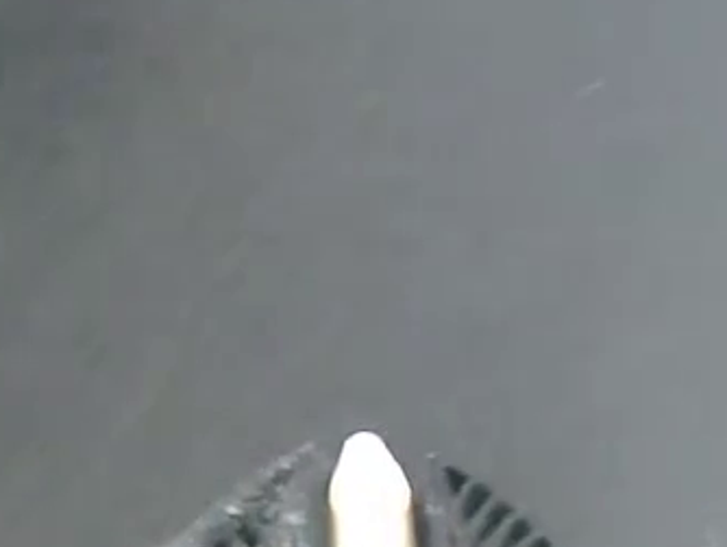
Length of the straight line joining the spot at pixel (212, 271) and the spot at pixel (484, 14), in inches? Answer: Around 3.8 inches.
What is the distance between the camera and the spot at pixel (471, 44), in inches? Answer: Its depth is about 9.8 inches.
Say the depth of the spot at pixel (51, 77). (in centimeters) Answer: About 20.4 centimeters.
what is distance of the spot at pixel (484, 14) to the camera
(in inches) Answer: Roughly 9.9 inches from the viewpoint.
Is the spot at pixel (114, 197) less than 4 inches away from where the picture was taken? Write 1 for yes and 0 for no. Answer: 0
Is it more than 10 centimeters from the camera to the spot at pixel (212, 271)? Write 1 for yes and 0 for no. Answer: 1
